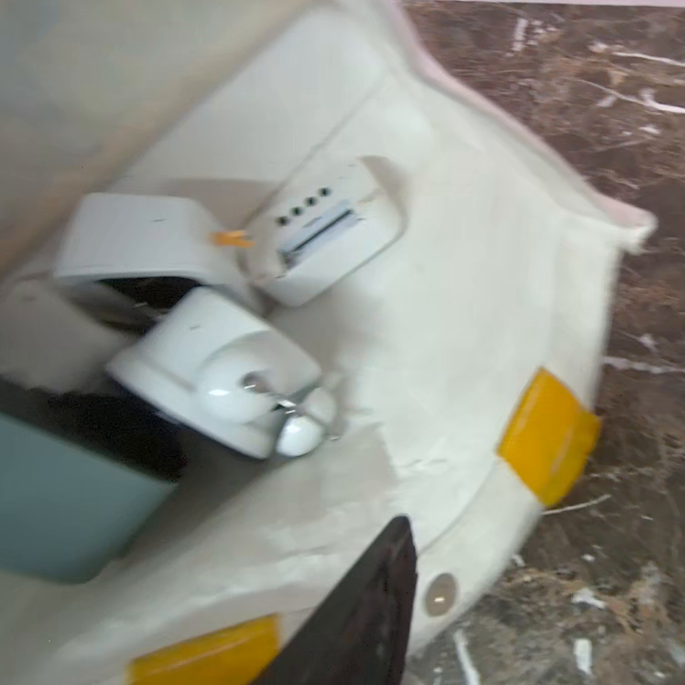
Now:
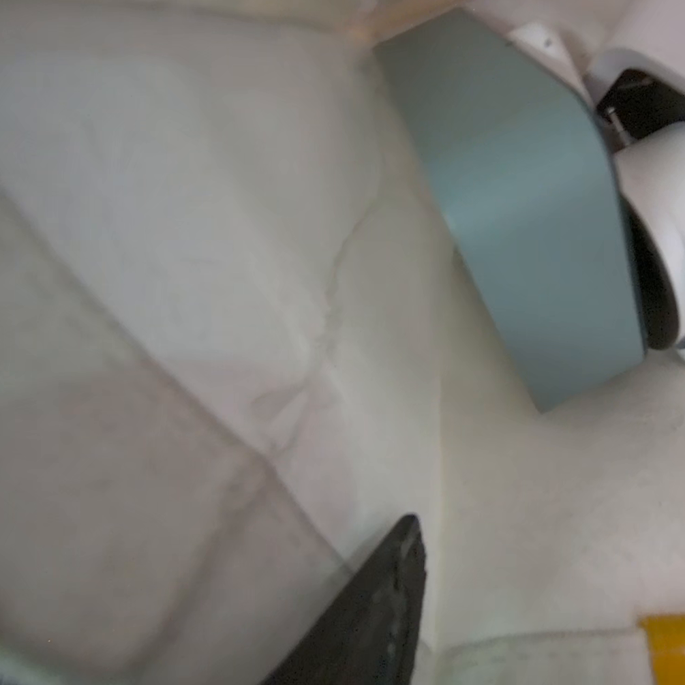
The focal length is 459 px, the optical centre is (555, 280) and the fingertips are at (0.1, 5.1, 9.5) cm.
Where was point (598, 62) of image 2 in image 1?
[68, 289]
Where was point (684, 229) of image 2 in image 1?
[183, 375]
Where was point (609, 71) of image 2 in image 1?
[89, 289]
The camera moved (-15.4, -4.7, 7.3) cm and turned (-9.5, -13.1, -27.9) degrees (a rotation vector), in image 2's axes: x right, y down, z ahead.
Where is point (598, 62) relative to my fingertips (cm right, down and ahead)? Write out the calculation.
Match in image 1: (68, 289)
Lens distortion: small
Without the rotation = (68, 289) rotated by (9.5, 13.1, 27.9) degrees = (291, 43)
Shift in x = 291 - 598 = -307 px
Pixels from centre = 291 - 555 = -264 px
Depth = (focal length * move right - pixels from centre * move ahead) / shift = (459 * (-15.4) - (-264) * 7.3) / (-307) = (-7068.6 - (-1927.2)) / (-307) = -5141.4 / (-307) = 16.7 cm
Right of the camera ≈ 1.6 cm
Down from the camera ≈ -7.4 cm
From the fingertips = (right, down, depth) - fingertips = (1.6, -7.4, 16.7) - (0.1, 5.1, 9.5) = (1.5, -12.5, 7.2) cm
Between the fingers? no
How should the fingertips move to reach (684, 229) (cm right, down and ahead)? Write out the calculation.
Match in image 1: (183, 375)
Lens distortion: small
Without the rotation = (183, 375) rotated by (9.5, 13.1, 27.9) degrees = (342, 155)
Shift in x = 342 - 684 = -342 px
Pixels from centre = 342 - 555 = -213 px
Depth = (focal length * move right - pixels from centre * move ahead) / shift = (459 * (-15.4) - (-213) * 7.3) / (-342) = (-7068.6 - (-1554.9)) / (-342) = -5513.7 / (-342) = 16.1 cm
Right of the camera = (x - centre x) * depth / focal length = (684 - 555) * 16.1 / 459 = 4.5 cm
Down from the camera = (y - centre y) * depth / focal length = (229 - 280) * 16.1 / 459 = -1.8 cm
From the fingertips = (right, down, depth) - fingertips = (4.5, -1.8, 16.1) - (0.1, 5.1, 9.5) = (4.4, -6.9, 6.6) cm
Between the fingers? no
